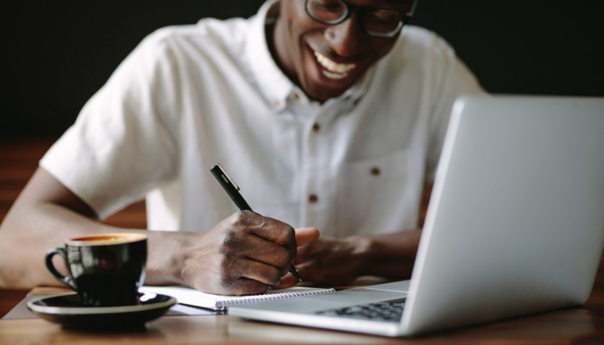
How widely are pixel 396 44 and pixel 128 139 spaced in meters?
0.75

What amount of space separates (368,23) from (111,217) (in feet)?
4.35

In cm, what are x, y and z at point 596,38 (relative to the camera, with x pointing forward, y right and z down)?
(295, 121, -55)

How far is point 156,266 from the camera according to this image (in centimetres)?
118

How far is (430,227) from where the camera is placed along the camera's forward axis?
2.42 feet

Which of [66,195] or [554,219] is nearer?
[554,219]

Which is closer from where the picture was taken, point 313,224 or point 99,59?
point 313,224

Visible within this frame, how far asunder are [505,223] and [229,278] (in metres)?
0.44

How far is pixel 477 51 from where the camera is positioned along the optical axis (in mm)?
2924

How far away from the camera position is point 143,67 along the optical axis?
1653mm

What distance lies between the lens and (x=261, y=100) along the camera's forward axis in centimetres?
174

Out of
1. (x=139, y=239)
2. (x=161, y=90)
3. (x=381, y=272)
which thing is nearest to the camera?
(x=139, y=239)

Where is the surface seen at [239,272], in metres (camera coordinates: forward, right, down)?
(1.08, -0.09, 0.15)

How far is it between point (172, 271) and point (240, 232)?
0.53ft

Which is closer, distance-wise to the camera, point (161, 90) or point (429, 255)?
point (429, 255)

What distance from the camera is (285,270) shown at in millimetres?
1091

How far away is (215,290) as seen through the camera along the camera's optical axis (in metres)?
1.10

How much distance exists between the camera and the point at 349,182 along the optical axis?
178 cm

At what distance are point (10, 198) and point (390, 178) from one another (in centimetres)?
133

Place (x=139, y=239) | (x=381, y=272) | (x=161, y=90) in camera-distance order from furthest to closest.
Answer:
(x=161, y=90) → (x=381, y=272) → (x=139, y=239)

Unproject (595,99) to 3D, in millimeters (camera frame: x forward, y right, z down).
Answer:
(883, 362, -90)

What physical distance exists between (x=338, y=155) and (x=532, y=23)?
5.13 ft

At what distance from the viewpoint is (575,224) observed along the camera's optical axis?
0.95 metres
